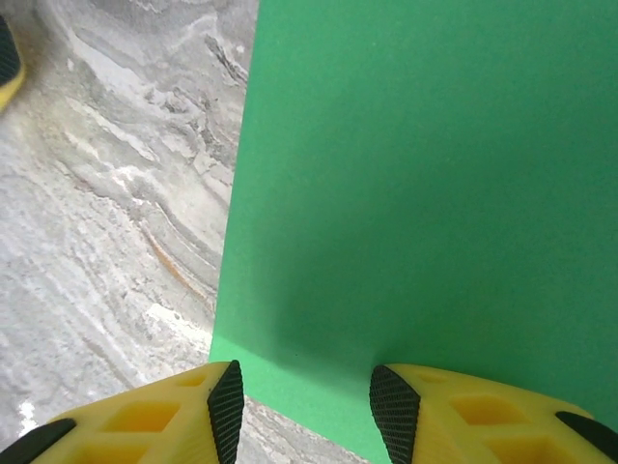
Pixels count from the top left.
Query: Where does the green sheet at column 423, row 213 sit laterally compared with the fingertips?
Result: right 2.1 centimeters
